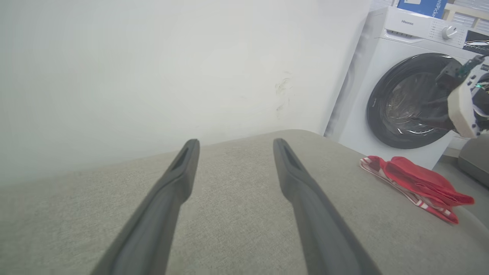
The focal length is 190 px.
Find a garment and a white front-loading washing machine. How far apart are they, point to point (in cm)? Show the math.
Garment: at (416, 183), depth ≈ 34.0 cm
White front-loading washing machine: at (413, 87), depth ≈ 89.1 cm
Difference across the image ≈ 59.3 cm
Depth difference = 89.1 - 34.0 = 55.1 cm
Total distance = sqrt(difference across the image^2 + depth difference^2) = sqrt(59.3^2 + 55.1^2) = 80.9 cm
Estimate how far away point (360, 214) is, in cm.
27.9
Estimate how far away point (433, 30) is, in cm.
72.7
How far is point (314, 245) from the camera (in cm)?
5.7
